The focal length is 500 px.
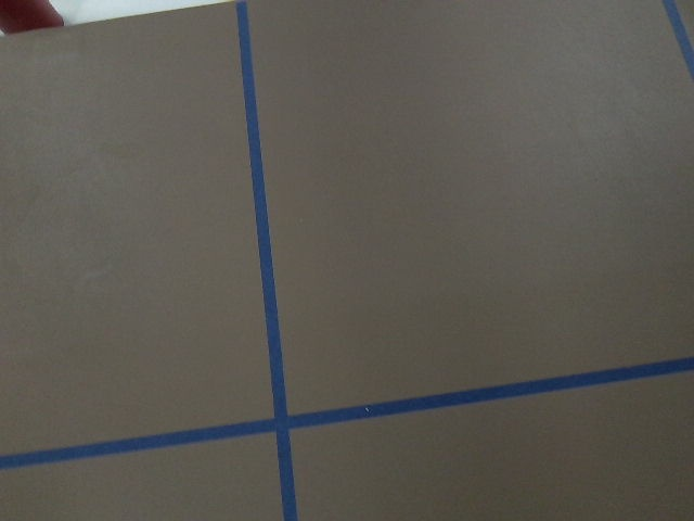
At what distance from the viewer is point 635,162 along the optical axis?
1.392ft

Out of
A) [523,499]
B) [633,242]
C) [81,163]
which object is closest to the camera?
[523,499]

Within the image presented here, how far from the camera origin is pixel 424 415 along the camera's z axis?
1.250ft

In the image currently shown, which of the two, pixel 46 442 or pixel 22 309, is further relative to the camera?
pixel 22 309

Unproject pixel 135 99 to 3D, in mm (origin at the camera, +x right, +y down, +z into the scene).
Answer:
(-192, -149, 456)

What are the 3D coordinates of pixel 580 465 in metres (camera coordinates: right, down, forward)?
(0.171, 0.148, 0.369)

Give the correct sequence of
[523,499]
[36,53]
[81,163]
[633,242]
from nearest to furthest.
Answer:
[523,499], [633,242], [81,163], [36,53]

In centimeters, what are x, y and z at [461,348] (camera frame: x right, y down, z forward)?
(8.8, 6.6, 39.2)

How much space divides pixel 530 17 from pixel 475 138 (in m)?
0.134

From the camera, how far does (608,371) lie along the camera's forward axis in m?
0.384

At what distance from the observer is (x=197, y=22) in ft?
1.559

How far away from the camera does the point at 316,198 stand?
42.7cm

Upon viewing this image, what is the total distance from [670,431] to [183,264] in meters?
0.397

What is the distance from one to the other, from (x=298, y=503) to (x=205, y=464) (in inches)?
2.97

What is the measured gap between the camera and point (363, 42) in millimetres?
463

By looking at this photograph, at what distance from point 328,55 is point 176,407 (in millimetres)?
329

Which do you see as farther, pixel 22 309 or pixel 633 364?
pixel 22 309

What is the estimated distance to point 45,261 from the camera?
1.382ft

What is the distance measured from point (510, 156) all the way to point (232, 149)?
0.239 meters

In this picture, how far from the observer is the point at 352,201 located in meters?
0.425

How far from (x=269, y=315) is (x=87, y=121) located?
0.808 feet

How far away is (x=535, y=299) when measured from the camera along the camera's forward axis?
0.399 m

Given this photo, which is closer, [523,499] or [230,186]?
[523,499]
